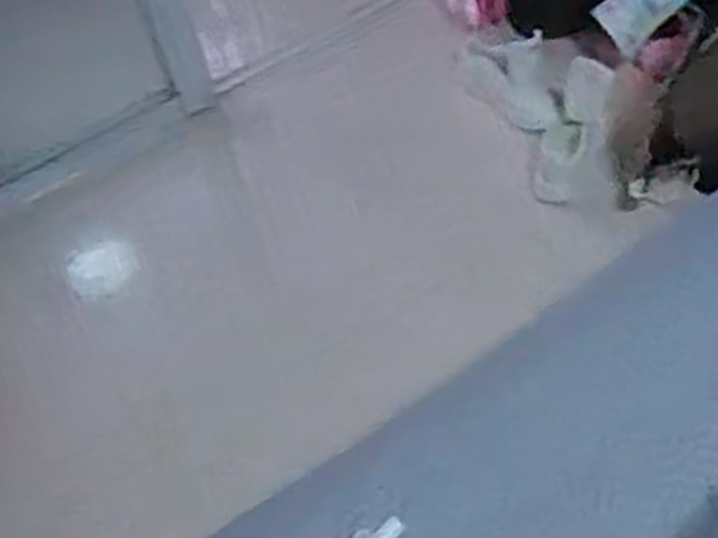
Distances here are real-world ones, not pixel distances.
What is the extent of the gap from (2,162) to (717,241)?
1670mm

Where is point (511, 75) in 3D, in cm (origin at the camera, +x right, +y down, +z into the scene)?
(32.6, -41.2, 207.2)

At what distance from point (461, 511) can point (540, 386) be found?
16.8cm

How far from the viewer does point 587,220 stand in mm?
1819

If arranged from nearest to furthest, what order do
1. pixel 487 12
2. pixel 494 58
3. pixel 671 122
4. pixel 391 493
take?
pixel 391 493 → pixel 671 122 → pixel 494 58 → pixel 487 12

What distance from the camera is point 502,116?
2003 millimetres

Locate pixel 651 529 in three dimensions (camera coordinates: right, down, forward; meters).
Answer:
(0.271, 0.242, 0.871)

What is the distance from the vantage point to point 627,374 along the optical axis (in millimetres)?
994

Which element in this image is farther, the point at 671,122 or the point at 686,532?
the point at 671,122

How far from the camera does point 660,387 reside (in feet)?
3.190

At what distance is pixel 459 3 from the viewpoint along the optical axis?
241.7cm

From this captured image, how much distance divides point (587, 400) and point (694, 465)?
0.127 metres

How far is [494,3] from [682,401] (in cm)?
160.5

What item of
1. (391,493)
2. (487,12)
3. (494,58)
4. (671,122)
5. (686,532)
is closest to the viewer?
(686,532)

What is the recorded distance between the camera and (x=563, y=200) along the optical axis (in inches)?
72.90

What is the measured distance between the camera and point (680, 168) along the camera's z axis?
175.8 cm

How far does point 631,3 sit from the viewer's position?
1998 millimetres

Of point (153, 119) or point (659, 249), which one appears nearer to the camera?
point (659, 249)

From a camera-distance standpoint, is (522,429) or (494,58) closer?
(522,429)

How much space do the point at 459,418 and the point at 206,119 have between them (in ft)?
4.615

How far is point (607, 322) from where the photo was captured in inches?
41.52

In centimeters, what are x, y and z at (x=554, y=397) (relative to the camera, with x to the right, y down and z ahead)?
(20.4, 13.3, 99.5)

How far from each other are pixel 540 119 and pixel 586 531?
123.3cm
